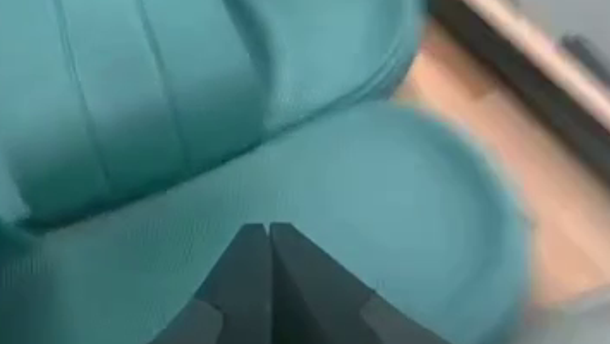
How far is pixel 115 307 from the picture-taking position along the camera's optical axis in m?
0.158

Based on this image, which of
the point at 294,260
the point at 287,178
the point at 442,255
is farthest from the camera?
the point at 287,178

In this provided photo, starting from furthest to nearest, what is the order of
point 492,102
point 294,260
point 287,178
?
point 492,102 → point 287,178 → point 294,260

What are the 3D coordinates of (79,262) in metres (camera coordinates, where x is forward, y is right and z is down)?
(0.164, -0.069, 0.028)

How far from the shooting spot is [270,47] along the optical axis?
181 millimetres

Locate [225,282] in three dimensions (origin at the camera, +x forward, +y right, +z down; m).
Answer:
(0.078, -0.011, 0.015)

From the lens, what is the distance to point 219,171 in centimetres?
16.9

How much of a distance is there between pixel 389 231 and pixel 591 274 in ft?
0.698

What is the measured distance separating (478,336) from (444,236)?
0.91 inches

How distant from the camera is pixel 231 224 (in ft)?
0.530

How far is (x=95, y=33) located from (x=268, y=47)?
0.055 m

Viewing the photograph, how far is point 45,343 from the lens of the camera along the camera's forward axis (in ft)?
0.503

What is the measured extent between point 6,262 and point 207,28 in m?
0.095

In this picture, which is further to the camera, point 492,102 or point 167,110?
point 492,102

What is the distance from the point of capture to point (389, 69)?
0.176 m

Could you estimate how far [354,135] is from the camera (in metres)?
0.162

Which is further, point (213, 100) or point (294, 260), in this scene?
point (213, 100)

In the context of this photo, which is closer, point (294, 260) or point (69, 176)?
point (294, 260)

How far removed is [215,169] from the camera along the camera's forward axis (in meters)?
0.170

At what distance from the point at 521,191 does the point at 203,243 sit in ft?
0.756

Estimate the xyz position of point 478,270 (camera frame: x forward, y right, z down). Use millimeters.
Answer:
(136, 39, 22)

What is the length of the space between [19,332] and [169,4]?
10.8 cm

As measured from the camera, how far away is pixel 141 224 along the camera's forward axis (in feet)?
0.547
